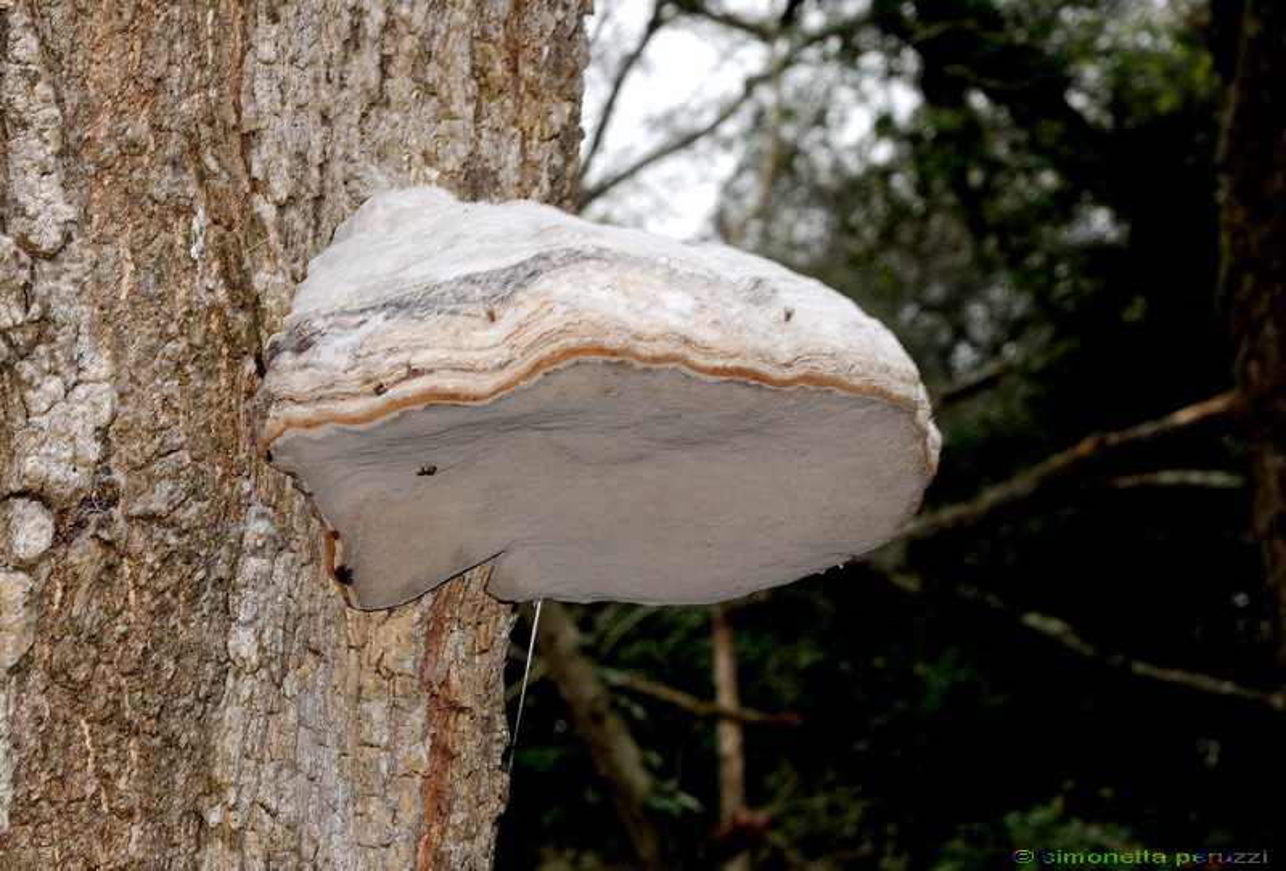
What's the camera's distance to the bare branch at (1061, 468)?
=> 1668 millimetres
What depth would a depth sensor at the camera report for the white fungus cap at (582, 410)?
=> 561 millimetres
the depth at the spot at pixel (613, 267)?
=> 546 millimetres
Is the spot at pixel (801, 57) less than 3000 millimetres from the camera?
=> Yes
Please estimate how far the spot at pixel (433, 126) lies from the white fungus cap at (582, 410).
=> 167 millimetres
